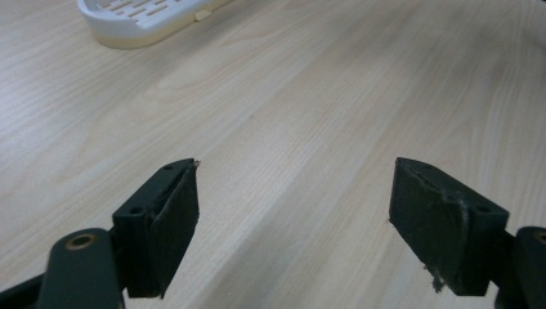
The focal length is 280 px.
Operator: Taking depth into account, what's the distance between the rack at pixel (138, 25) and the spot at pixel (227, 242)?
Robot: Going straight from the rack at pixel (138, 25) to the spot at pixel (227, 242) covers 18.2 cm.
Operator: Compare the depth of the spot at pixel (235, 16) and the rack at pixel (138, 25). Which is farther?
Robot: Between the rack at pixel (138, 25) and the spot at pixel (235, 16), the one that lies farther from the camera is the spot at pixel (235, 16).
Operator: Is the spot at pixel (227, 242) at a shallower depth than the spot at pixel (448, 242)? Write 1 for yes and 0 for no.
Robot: 0
